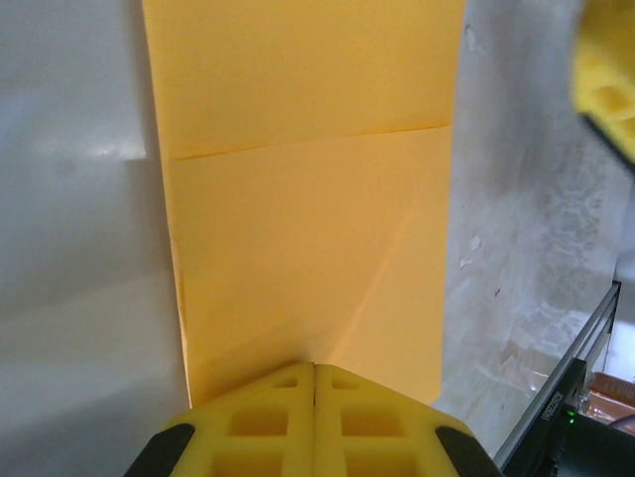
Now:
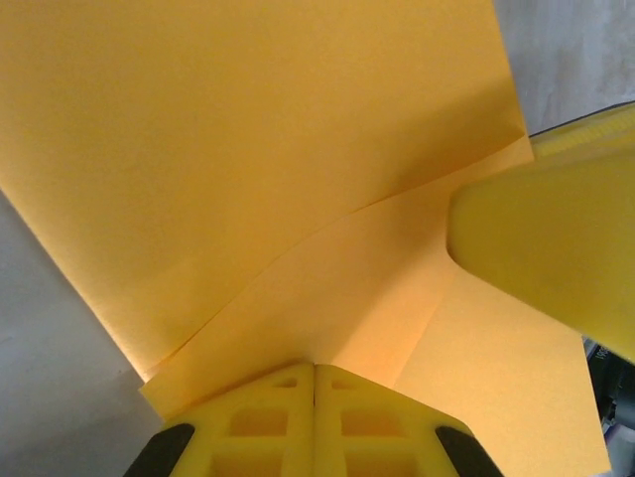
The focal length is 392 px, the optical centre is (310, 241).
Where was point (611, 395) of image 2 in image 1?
[554, 457]
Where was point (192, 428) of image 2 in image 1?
on the gripper
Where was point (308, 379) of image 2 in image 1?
on the gripper
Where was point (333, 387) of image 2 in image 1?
on the gripper
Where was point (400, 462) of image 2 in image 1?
on the gripper
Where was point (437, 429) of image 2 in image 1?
on the gripper
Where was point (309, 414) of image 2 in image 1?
on the gripper
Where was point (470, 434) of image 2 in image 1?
on the gripper
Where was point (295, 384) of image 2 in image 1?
on the gripper
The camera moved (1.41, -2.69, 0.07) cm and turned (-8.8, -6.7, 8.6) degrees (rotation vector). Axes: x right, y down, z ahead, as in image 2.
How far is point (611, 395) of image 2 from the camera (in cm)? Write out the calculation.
In image 1: (554, 457)
Lens distortion: small
Corrected for the turn = (554, 457) rotated by (8.8, 6.7, -8.6) degrees = (631, 357)
Shift in y = 357 - 395 = -38 px
Pixels from centre = 357 - 241 = 116 px
Depth = (focal length · move down - pixels from centre · move ahead) / shift = (392 · (-2.69) - 116 · 0.07) / (-38) = (-1054.48 - 8.12) / (-38) = -1062.6 / (-38) = 28.0 cm
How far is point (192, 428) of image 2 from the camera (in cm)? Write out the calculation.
In image 1: it moves with the camera, so can't triangulate
Estimated depth ≈ 6.3 cm
